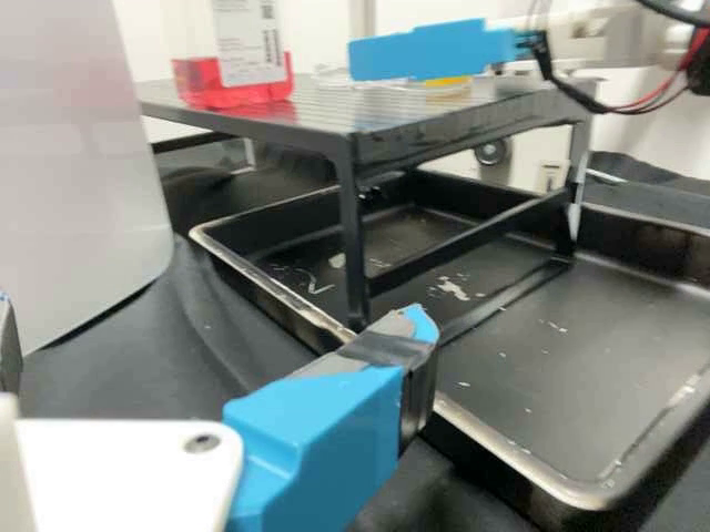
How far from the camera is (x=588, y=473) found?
24.2 cm

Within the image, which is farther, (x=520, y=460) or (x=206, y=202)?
(x=206, y=202)

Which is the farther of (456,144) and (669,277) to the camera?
(669,277)

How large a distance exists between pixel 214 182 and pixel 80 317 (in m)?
0.367

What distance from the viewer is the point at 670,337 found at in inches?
13.19

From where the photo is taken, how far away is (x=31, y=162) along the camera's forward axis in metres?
0.342

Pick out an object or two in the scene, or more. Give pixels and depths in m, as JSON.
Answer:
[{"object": "black tray", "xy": [620, 366], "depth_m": 0.311}]

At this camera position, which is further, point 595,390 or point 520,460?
point 595,390

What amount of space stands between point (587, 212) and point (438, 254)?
0.655 ft

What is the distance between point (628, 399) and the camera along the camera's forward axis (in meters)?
0.285

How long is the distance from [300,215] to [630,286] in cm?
30.6

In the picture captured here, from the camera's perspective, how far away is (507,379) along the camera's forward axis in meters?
0.306

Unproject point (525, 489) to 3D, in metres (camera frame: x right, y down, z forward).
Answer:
(0.069, 0.089, 0.201)

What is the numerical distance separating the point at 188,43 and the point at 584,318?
0.345 meters

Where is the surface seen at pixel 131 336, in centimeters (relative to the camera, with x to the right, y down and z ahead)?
(-16.7, 5.2, 37.7)

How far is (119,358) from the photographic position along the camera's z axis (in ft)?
1.155

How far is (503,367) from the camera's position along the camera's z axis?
1.039ft

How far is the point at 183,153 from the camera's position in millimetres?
812
